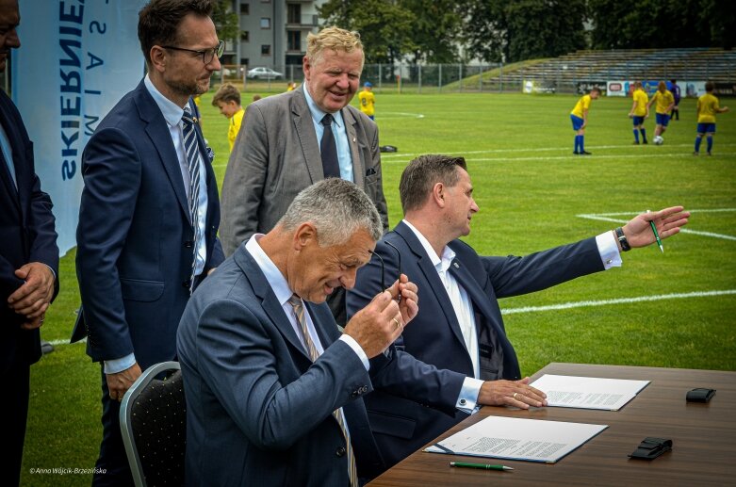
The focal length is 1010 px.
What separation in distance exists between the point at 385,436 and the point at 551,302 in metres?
6.77

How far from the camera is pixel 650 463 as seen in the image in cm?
316

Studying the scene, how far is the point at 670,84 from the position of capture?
4778 centimetres

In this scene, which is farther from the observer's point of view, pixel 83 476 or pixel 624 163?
pixel 624 163

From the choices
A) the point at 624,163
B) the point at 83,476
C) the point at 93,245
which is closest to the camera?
the point at 93,245

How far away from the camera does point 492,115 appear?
152ft

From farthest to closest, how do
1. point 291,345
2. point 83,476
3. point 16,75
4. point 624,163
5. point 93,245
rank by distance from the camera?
point 624,163
point 16,75
point 83,476
point 93,245
point 291,345

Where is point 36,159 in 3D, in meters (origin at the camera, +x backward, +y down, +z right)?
(-9.23, -0.77, -3.03)

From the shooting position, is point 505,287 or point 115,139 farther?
point 505,287

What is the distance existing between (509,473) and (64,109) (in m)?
7.05

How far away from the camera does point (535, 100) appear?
63.9 meters

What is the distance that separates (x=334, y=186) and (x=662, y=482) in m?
1.35

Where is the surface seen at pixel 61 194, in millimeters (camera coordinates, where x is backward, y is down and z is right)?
(-9695, -471, -2943)

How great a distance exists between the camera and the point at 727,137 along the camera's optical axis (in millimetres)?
33688

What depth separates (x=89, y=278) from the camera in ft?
13.1

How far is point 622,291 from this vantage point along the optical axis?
37.1 ft

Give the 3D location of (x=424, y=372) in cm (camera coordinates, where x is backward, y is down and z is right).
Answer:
(-414, 53, 23)

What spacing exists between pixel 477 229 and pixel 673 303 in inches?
185

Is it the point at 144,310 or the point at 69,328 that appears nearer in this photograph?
the point at 144,310

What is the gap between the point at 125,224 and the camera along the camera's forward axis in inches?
159

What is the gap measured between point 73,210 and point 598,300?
5.56 m

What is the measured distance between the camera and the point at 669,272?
40.2 ft

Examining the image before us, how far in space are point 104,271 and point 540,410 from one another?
1781 millimetres
